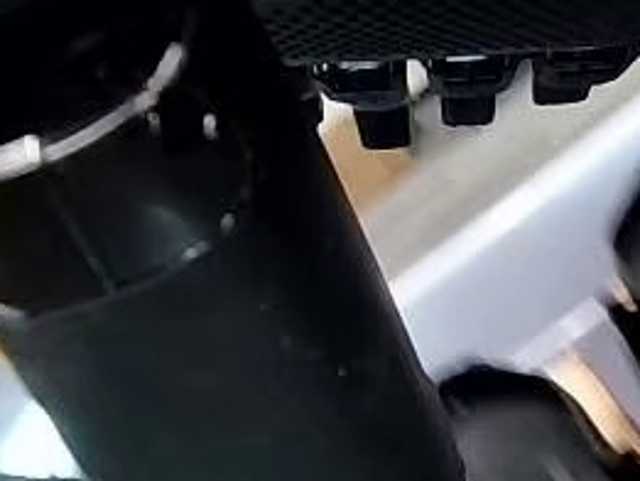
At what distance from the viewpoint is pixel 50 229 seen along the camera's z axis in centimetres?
5.5

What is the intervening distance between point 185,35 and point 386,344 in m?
0.032

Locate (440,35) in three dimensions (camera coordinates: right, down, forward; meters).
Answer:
(0.013, -0.021, 0.078)

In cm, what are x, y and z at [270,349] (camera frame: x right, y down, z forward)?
(-0.4, 0.9, 6.1)

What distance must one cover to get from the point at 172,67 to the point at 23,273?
19mm

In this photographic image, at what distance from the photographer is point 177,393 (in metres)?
0.061

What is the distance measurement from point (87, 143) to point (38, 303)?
13 mm

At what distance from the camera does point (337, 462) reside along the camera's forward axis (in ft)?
0.218

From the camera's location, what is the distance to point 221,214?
0.187 ft

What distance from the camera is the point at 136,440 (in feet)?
0.207

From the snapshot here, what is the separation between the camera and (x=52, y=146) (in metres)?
0.055

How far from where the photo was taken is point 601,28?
0.075m

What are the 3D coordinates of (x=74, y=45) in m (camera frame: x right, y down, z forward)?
(-0.018, -0.014, 0.058)

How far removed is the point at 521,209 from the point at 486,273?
40mm

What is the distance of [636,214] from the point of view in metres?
0.352

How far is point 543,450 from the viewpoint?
0.315m
